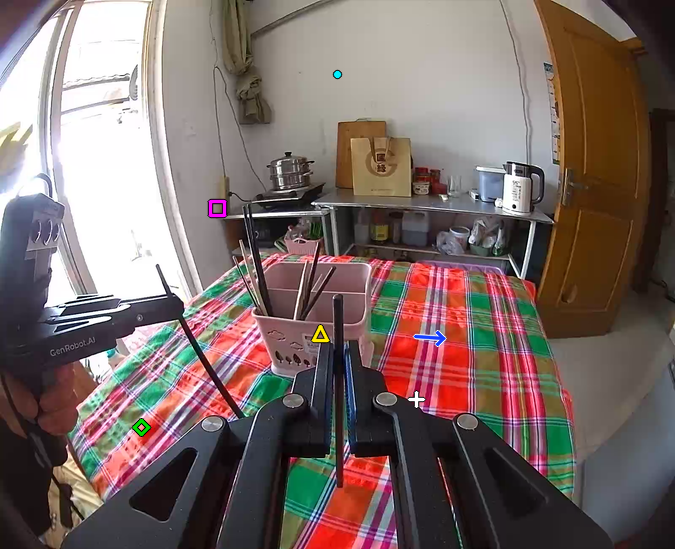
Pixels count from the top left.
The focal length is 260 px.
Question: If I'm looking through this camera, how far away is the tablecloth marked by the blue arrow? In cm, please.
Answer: 39.8 centimeters.

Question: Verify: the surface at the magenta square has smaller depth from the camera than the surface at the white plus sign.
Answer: No.

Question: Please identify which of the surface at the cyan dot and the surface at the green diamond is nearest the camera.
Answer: The surface at the green diamond.

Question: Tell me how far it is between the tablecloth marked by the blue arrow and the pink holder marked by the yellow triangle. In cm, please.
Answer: 21.9 centimeters.

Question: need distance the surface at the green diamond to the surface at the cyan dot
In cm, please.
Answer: 186.8 centimeters.

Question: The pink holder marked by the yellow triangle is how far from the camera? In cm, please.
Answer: 30.6 centimeters.

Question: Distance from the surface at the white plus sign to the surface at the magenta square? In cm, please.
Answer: 154.3 centimeters.

